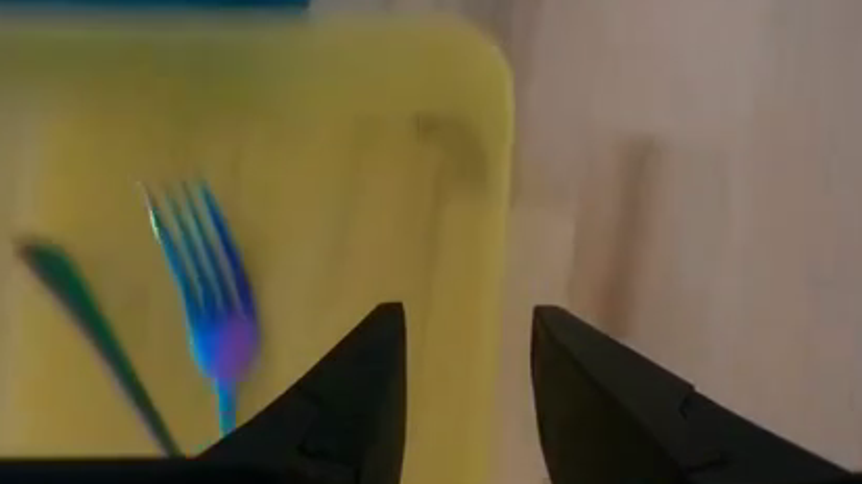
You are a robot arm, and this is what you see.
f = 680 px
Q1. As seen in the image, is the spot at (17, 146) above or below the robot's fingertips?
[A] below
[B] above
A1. [B] above

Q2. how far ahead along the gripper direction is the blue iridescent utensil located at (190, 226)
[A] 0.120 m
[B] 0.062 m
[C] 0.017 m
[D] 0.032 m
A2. [A] 0.120 m

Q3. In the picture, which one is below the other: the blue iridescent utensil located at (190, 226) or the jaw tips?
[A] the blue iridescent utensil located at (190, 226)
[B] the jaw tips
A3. [B] the jaw tips

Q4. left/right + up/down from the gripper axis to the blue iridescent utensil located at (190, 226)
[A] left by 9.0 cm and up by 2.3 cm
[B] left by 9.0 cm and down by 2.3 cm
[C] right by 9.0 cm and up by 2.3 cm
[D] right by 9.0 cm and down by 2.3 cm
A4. [B] left by 9.0 cm and down by 2.3 cm

